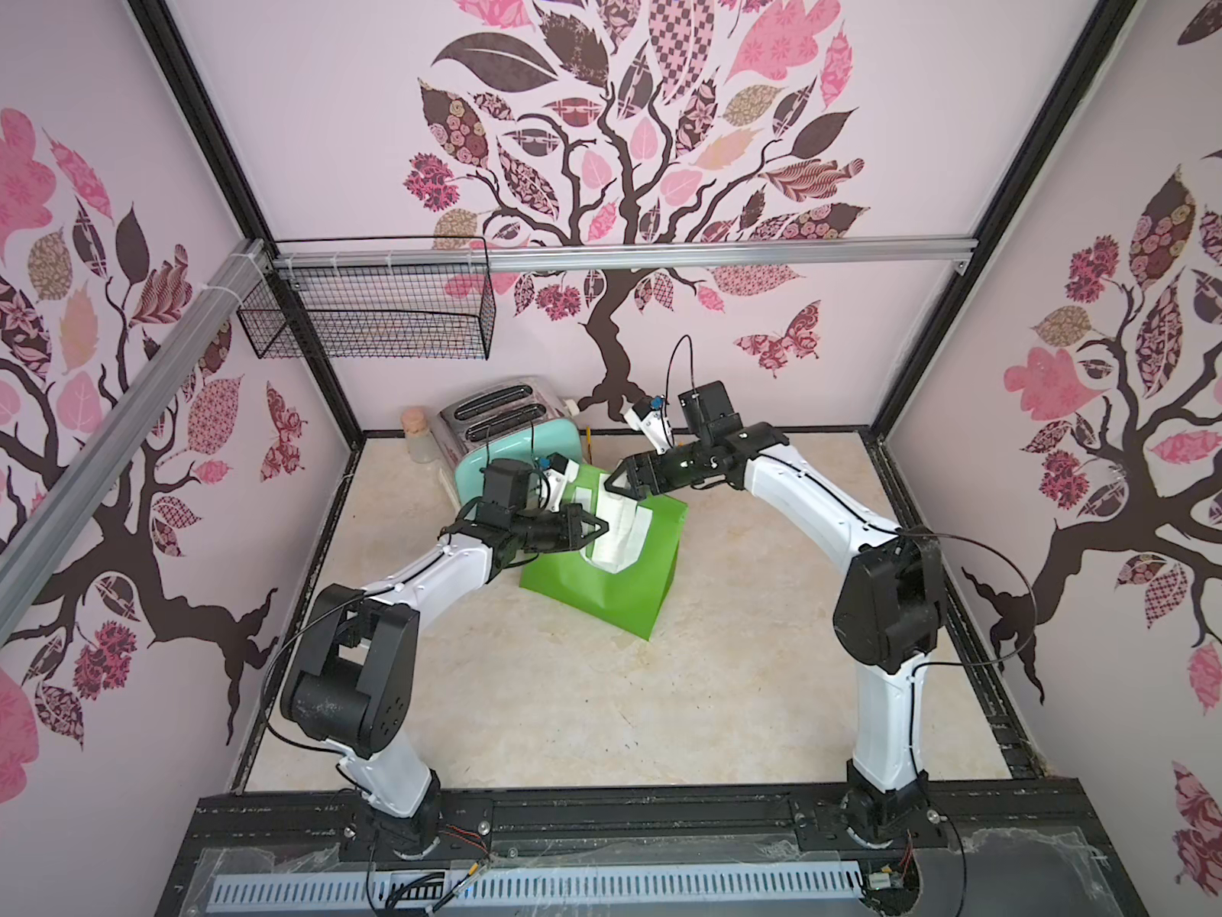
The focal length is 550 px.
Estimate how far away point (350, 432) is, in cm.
122.0
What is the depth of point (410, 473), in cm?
116.5
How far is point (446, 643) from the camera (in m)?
0.927
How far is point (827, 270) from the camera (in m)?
1.006
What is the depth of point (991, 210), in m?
0.894
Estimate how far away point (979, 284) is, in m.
0.972
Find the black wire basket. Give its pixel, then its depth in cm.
(290, 312), 97.8 cm
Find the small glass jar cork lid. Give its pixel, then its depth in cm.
(417, 420), 110.5 cm
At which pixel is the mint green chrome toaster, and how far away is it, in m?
(525, 418), 1.004 m
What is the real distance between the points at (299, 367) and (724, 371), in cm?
85.0
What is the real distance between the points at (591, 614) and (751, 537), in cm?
36.2
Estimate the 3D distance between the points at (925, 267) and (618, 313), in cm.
56.9
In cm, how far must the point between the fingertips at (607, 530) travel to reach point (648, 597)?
12.2
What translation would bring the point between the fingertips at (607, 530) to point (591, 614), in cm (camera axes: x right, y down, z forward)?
-2.6, 13.7, 2.3
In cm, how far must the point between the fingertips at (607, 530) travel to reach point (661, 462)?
14.7
